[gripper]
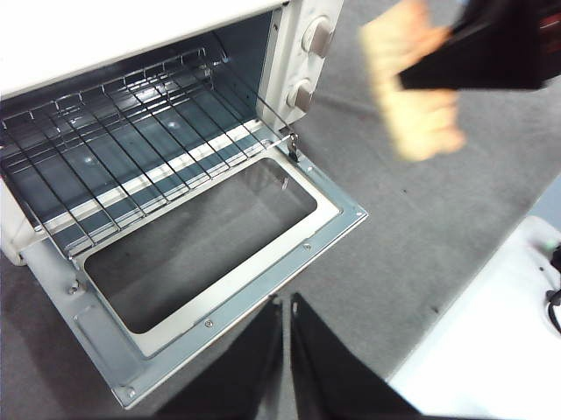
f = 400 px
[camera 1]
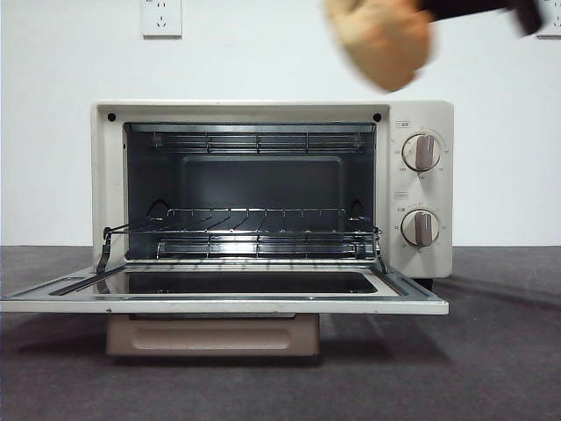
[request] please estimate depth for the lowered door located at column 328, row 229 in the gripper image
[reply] 41.3cm
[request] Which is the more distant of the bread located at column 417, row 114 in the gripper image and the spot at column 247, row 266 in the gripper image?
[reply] the spot at column 247, row 266 in the gripper image
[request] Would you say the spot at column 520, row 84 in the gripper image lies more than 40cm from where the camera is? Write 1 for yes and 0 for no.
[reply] 0
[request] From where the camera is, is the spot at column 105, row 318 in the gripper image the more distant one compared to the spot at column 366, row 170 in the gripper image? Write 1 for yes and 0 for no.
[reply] 0
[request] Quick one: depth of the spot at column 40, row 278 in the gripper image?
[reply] 32.9cm
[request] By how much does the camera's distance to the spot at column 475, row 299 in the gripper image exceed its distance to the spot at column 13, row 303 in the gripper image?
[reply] 10.0cm
